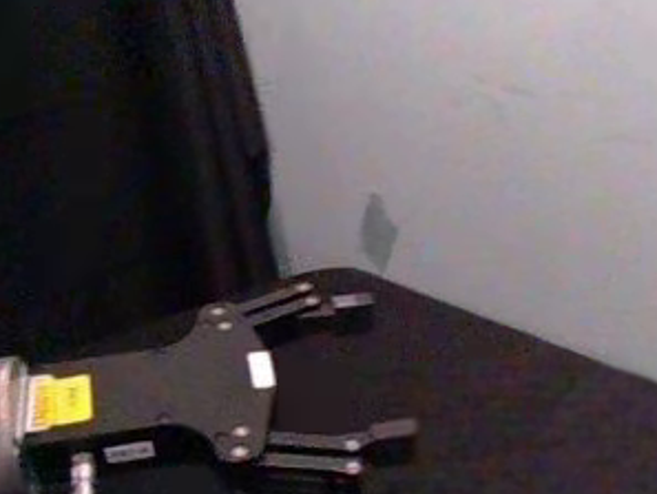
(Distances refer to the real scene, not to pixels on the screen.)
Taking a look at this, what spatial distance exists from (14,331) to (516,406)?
0.598 metres

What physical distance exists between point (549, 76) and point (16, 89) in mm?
569

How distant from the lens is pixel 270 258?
3.364ft

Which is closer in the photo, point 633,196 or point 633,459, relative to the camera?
point 633,459

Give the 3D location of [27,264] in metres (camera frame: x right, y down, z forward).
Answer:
(-0.316, 0.020, 0.938)

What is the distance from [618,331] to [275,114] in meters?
0.478

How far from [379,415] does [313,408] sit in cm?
5.2

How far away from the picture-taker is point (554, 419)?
527 millimetres

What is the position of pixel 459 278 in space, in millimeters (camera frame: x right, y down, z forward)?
(110, 27, 730)

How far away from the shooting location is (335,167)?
859mm

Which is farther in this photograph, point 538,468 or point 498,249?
point 498,249

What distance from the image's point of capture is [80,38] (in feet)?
3.068

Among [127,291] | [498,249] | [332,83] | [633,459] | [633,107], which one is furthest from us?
[127,291]

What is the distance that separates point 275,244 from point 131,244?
163 millimetres

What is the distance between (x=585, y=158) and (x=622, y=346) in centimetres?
13.0

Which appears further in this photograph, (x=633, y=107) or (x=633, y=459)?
(x=633, y=107)

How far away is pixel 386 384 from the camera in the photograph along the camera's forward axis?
0.620 meters

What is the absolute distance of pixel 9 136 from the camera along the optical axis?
0.912 metres

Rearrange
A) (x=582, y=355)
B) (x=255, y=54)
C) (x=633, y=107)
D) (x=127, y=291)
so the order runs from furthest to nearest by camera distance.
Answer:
(x=127, y=291)
(x=255, y=54)
(x=582, y=355)
(x=633, y=107)

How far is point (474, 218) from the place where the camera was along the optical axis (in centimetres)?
68.6

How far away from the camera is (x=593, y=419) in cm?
51.8

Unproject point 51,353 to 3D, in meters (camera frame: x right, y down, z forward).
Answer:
(-0.301, 0.117, 0.964)

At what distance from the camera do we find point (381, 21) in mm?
720
